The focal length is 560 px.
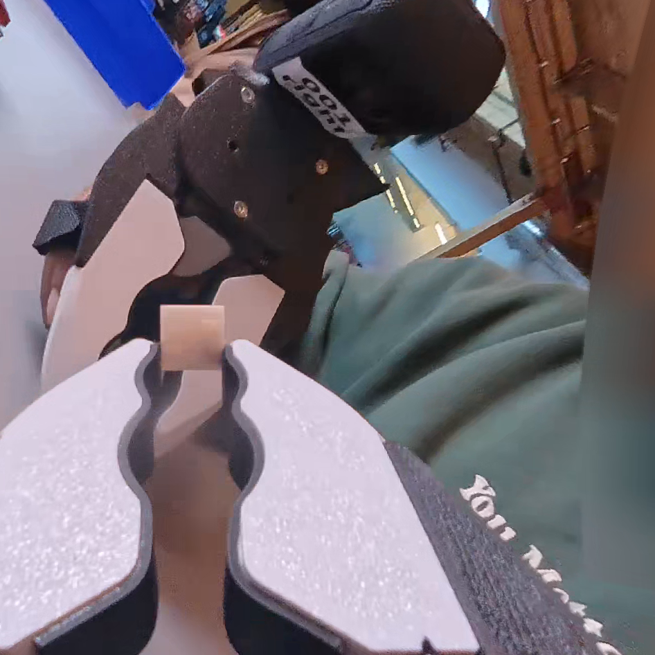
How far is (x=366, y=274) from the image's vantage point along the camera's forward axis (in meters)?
0.486

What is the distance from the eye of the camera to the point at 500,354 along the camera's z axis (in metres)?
0.381

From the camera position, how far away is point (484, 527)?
0.084m

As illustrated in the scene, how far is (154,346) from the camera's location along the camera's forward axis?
116mm

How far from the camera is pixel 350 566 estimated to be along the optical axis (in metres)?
0.073

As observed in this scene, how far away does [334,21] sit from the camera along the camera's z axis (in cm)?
17.4

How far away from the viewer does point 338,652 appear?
0.063 meters

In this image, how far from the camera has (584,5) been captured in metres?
4.962

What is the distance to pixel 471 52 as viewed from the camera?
0.535 feet
